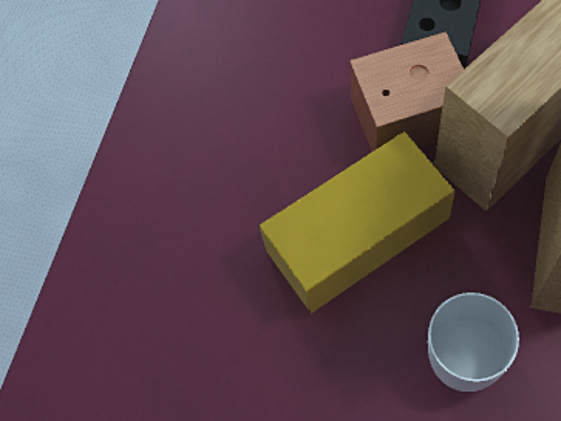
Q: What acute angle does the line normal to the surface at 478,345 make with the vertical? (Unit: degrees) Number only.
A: 0
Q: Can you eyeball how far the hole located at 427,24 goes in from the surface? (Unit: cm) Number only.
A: 1.4
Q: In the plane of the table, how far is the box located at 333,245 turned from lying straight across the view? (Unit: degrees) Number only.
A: 33
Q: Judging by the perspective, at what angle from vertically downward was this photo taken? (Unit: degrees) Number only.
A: 24
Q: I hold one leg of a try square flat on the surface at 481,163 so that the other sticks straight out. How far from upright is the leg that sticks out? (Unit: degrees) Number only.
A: 90
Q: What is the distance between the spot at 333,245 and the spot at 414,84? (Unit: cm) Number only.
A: 13.8
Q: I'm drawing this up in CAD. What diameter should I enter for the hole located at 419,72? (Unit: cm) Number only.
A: 1.4
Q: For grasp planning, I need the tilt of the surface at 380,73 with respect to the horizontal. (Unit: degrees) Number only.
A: 0
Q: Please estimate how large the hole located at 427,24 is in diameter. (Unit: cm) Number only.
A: 1.3
